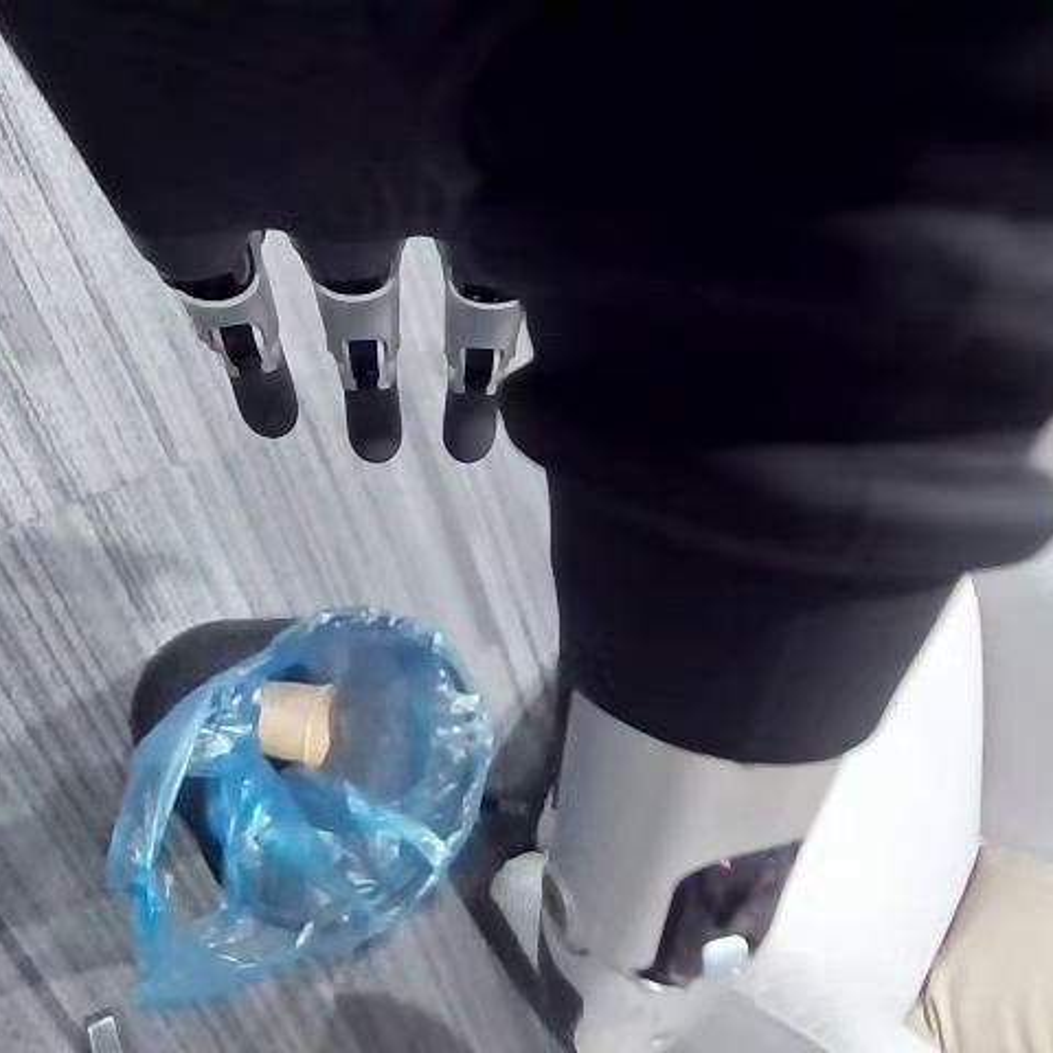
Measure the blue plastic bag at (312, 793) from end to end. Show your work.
Real size ≈ 24.5 cm
Edge pixels: (131, 906), (475, 693)
Size in pixels = √((475 − 131)² + (906 − 693)²) = 405 px
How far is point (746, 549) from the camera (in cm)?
5.8
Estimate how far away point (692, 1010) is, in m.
0.106
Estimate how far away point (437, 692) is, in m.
0.508
